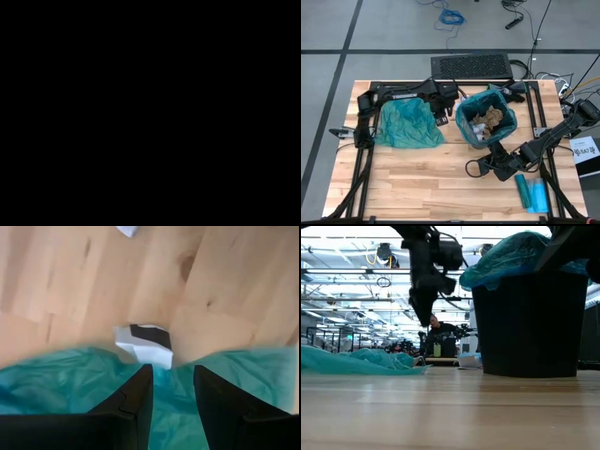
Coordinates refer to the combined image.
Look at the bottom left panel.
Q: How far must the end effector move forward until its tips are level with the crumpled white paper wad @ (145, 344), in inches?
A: 3 inches
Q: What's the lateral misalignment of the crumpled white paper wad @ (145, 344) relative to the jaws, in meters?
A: left by 0.02 meters
